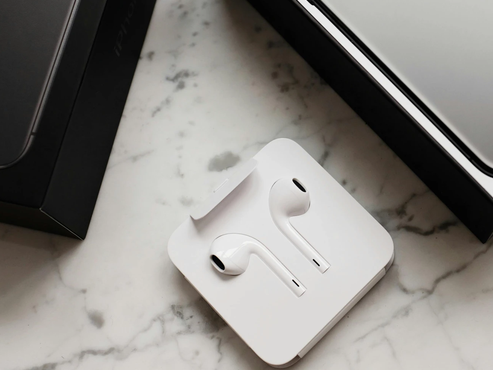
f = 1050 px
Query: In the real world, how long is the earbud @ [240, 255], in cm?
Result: 3.9
